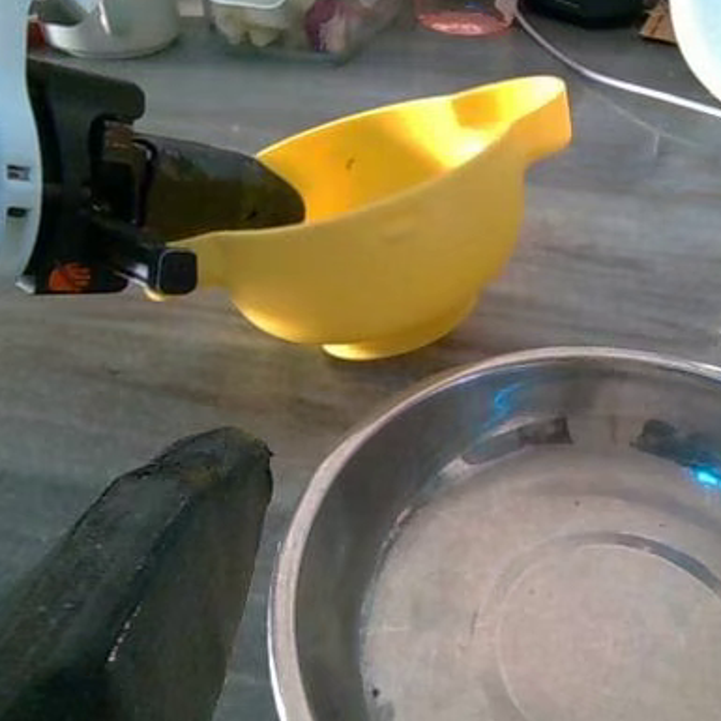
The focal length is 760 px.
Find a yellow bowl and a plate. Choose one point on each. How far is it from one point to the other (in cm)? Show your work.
Yellow bowl: pixel (403, 216), depth ~ 20.1 cm
Plate: pixel (536, 654), depth ~ 17.8 cm
Gap in the image plane ~ 11.3 cm
Depth gap = 20.1 - 17.8 = 2.3 cm
Distance = sqrt(gap in the image plane**2 + depth gap**2) = sqrt(11.3**2 + 2.3**2) = 11.5 cm
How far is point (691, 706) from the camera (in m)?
0.168
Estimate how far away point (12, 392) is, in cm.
24.4
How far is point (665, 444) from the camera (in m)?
0.212
